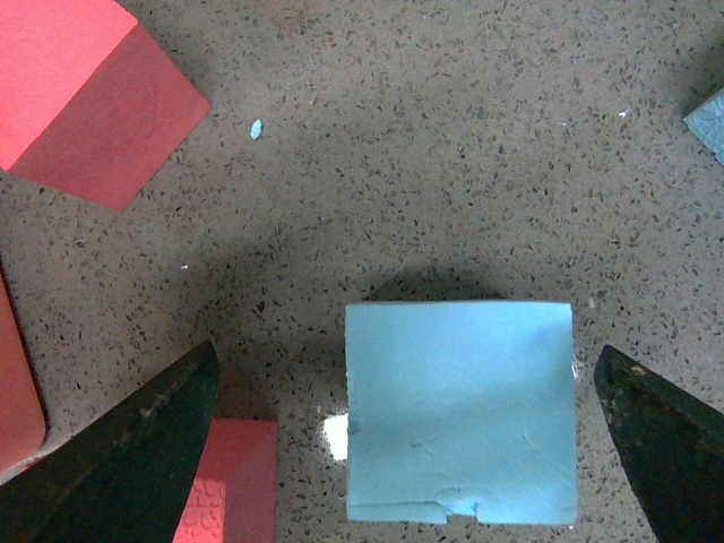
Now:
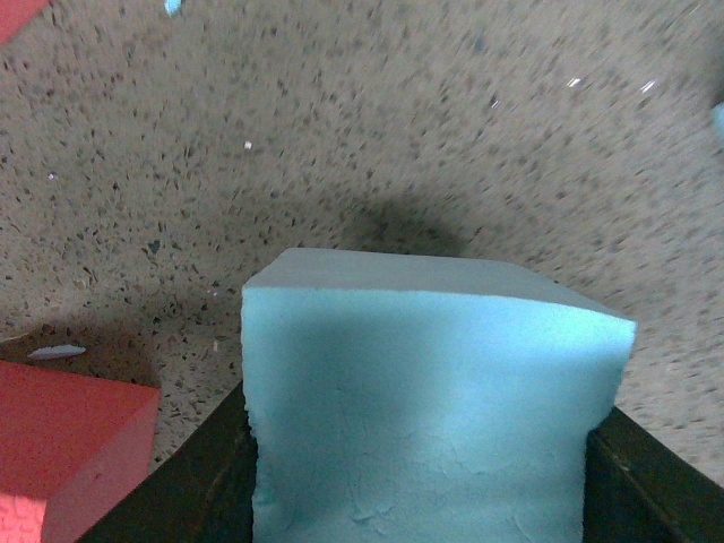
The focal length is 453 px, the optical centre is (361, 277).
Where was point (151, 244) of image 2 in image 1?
[258, 305]
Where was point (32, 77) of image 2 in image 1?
[166, 200]
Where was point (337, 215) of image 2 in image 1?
[397, 258]
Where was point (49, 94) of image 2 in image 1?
[177, 210]
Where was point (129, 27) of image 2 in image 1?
[227, 154]
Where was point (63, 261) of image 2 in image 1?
[195, 329]
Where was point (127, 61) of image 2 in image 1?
[228, 177]
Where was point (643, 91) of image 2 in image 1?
[621, 116]
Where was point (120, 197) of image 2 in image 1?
[232, 273]
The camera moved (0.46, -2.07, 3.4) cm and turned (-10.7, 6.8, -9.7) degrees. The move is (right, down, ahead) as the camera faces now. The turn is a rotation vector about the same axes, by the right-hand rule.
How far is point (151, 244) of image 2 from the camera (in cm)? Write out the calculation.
Same point in image 1: (258, 305)
Lens distortion: small
Without the rotation = (258, 305) rotated by (10.7, -6.8, 9.7) degrees = (202, 196)
Parallax in x = 202 − 151 = 51 px
Pixels from centre = 202 − 361 = -159 px
Depth = (focal length × move right − pixels from centre × move ahead) ÷ parallax = (453 × 0.46 − (-159) × 3.4) ÷ 51 = (208.38 − (-540.6)) ÷ 51 = 748.98 ÷ 51 = 14.7 cm
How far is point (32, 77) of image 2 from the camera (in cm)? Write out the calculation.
Same point in image 1: (166, 200)
Lens distortion: small
Without the rotation = (166, 200) rotated by (10.7, -6.8, 9.7) degrees = (110, 60)
Parallax in x = 110 − 32 = 78 px
Pixels from centre = 110 − 361 = -251 px
Depth = (focal length × move right − pixels from centre × move ahead) ÷ parallax = (453 × 0.46 − (-251) × 3.4) ÷ 78 = (208.38 − (-853.4)) ÷ 78 = 1061.78 ÷ 78 = 13.6 cm
